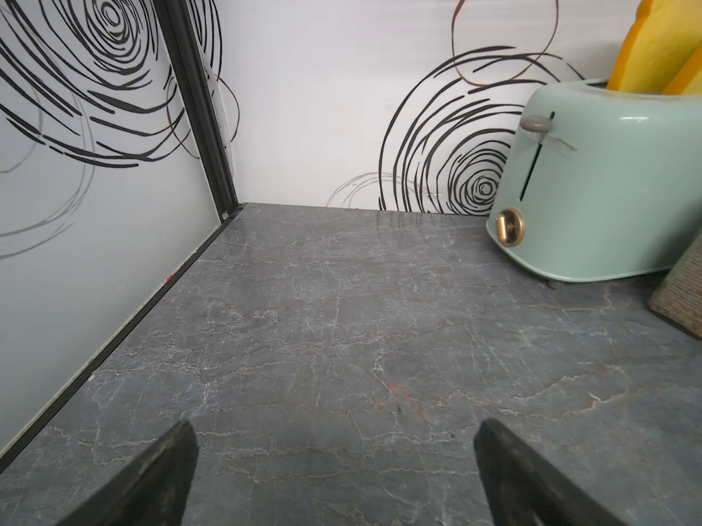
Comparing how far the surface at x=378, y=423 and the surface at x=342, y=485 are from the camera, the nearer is the surface at x=342, y=485.
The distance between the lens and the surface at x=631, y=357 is 10.2 inches.
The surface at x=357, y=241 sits 15.8 inches from the camera.
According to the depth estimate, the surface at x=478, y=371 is 9.8 inches from the camera.
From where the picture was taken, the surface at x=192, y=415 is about 8.7 inches away.
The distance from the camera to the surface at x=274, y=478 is 7.5 inches.
